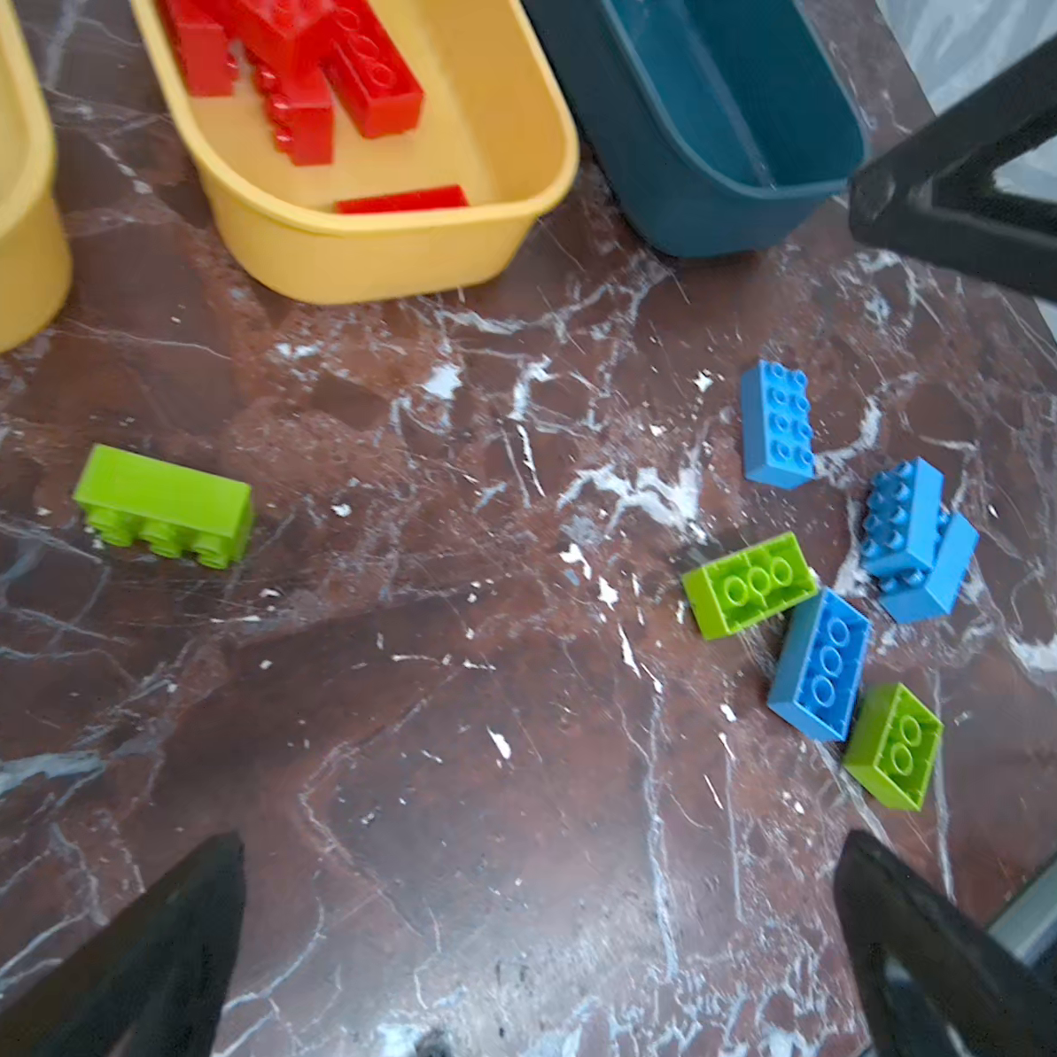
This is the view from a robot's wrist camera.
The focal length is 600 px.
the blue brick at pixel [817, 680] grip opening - 4.2cm
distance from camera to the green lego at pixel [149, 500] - 19.9cm
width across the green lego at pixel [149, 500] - 2.8cm
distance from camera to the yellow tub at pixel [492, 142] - 31.8cm
